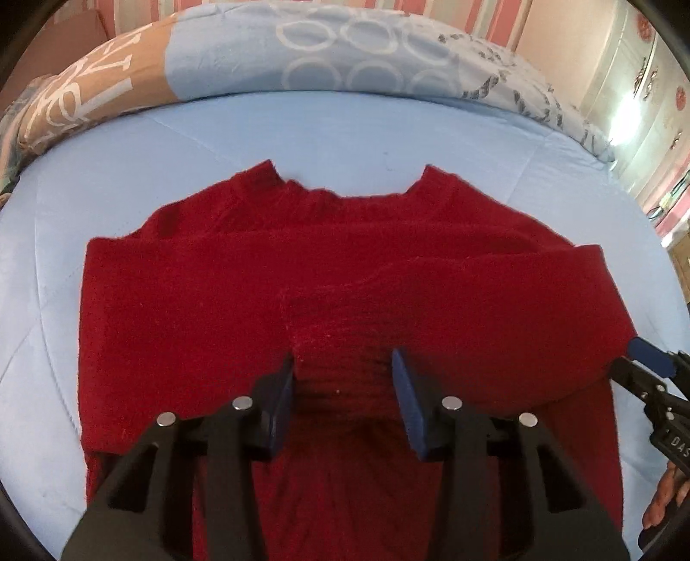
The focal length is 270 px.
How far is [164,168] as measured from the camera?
0.706 feet

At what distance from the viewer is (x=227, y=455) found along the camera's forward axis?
0.055 metres

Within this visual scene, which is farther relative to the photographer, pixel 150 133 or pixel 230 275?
pixel 150 133

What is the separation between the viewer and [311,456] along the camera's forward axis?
0.109 metres

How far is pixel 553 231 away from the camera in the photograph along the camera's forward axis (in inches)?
8.65

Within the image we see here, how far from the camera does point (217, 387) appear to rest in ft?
0.360

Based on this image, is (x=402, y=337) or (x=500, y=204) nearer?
(x=402, y=337)

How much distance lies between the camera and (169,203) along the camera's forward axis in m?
0.178

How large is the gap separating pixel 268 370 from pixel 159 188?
0.698ft

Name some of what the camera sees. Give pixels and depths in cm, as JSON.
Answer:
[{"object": "red knit sweater", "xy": [345, 276], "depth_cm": 15.2}, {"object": "light blue quilted bedspread", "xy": [302, 129], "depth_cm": 26.4}]

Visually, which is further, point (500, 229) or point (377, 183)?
point (377, 183)

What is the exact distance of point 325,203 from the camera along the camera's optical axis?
19.0 cm

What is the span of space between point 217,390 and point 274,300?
56 mm

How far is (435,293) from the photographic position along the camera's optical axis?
143 mm

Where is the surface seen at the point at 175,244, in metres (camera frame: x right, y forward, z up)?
(-0.115, 0.153, 0.026)

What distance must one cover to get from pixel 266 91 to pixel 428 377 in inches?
17.43

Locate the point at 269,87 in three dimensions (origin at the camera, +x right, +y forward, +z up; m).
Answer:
(-0.119, 0.322, 0.306)

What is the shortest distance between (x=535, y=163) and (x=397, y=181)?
0.292m
